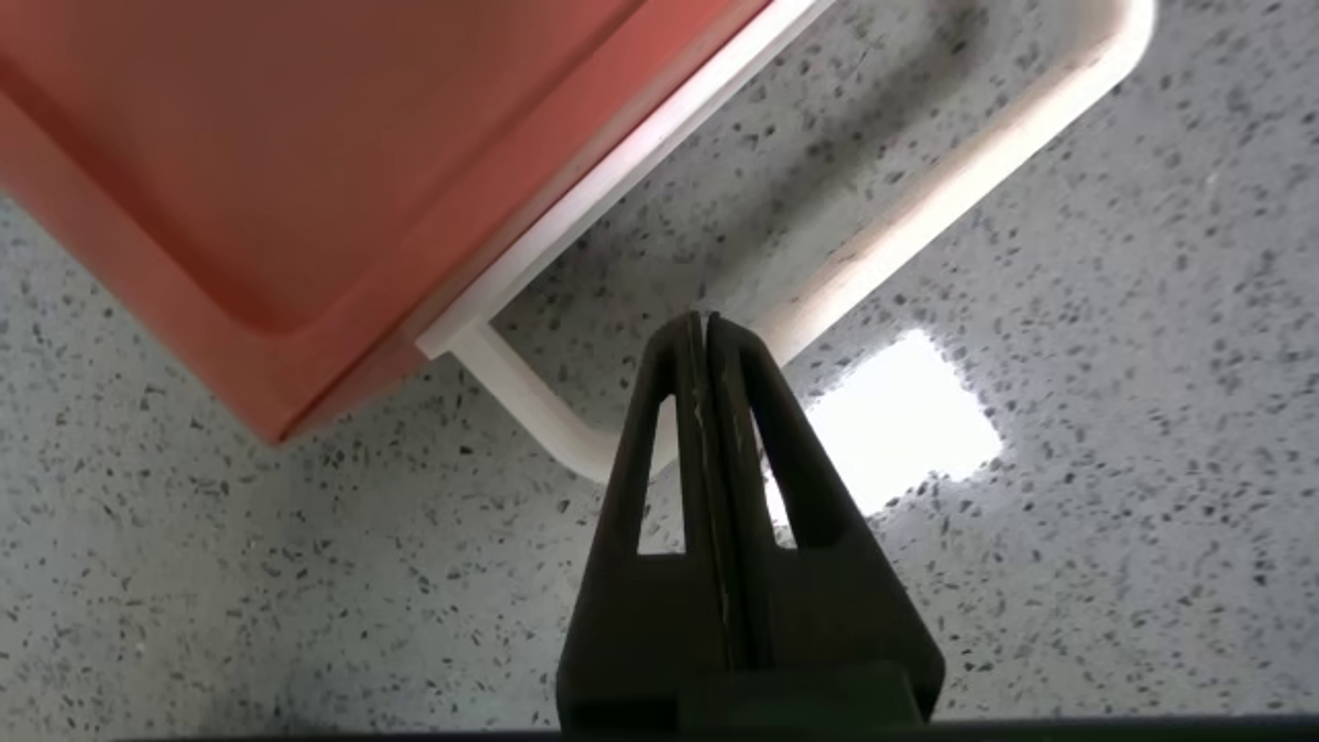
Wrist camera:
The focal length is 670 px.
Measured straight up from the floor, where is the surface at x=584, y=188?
5.9 centimeters

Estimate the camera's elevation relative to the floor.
17.9 centimeters

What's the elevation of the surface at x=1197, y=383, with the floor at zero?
0.0 centimeters

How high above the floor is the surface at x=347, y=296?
7.9 centimeters

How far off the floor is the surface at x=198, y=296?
7.9 centimeters

